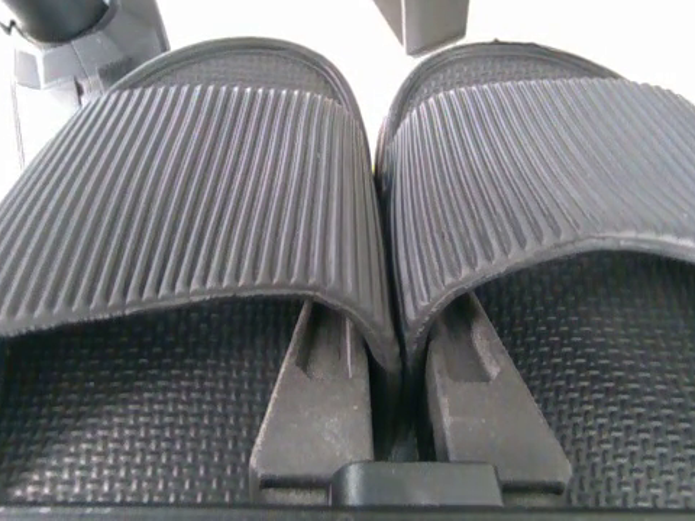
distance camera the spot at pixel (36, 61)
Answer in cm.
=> 41.8 centimetres
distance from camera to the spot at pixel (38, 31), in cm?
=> 40.5 centimetres
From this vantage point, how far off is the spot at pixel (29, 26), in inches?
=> 15.9 inches
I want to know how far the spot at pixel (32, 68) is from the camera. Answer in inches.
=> 16.5 inches
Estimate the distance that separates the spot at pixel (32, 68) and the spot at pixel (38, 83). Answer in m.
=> 0.012 metres
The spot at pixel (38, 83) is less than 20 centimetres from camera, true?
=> no
